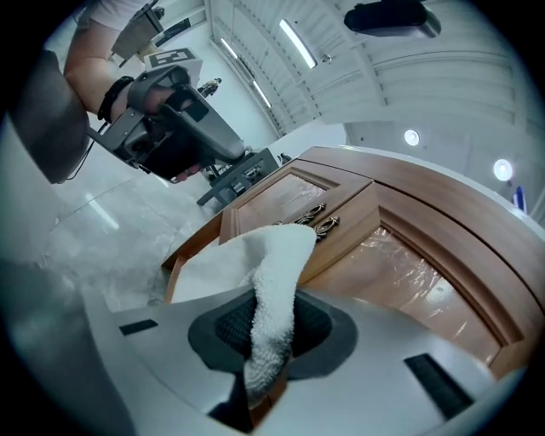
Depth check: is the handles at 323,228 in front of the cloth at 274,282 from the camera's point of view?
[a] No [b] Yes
a
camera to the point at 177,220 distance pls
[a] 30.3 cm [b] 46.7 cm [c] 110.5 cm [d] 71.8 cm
d
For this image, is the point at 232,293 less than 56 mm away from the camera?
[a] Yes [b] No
b
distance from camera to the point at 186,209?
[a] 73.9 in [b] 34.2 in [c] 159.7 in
b
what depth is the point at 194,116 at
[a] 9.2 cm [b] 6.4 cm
a
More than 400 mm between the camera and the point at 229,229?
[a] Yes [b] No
b
